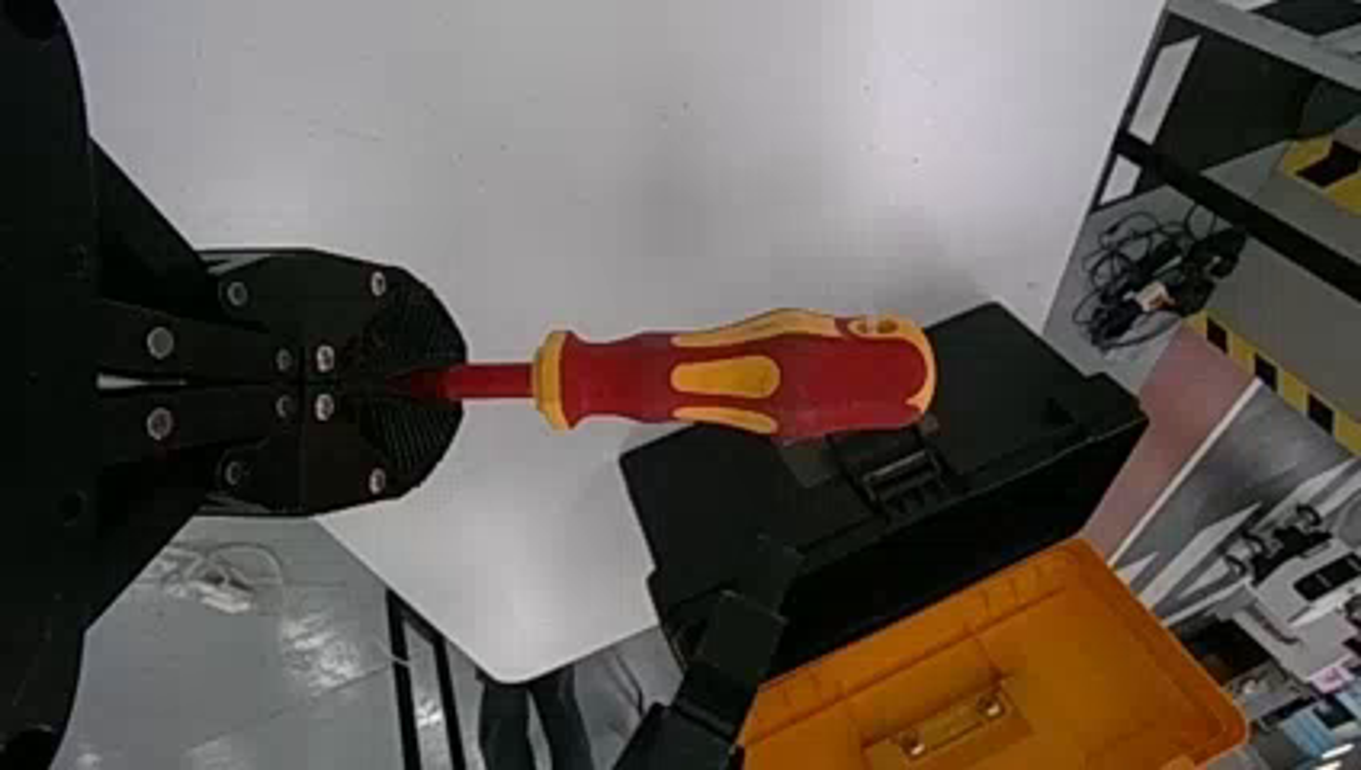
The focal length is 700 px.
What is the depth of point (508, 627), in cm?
64.1
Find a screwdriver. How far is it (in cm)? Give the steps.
Pixel: (791, 376)
Edge pixels: (415, 375), (935, 375)
Span in the image = 935 - 415 = 520 px
True span: about 12.9 cm
Distance = focal length * true span / span in the image = 700 * 12.9 / 520 = 17.4 cm
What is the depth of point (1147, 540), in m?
4.753
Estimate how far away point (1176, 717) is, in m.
0.525
